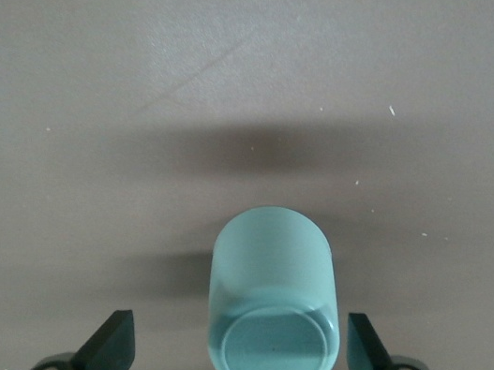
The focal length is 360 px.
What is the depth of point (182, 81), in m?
0.201
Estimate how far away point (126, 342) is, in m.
0.142
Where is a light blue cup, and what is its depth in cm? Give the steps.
Position in the image: (273, 342)
Opposite edges: (209, 303), (336, 303)
Span in the image = 336 - 209 = 127 px
True span ≈ 5.6 cm
Depth = focal length × true span / span in the image = 360 × 5.6 / 127 = 15.9 cm
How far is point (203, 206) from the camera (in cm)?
22.0
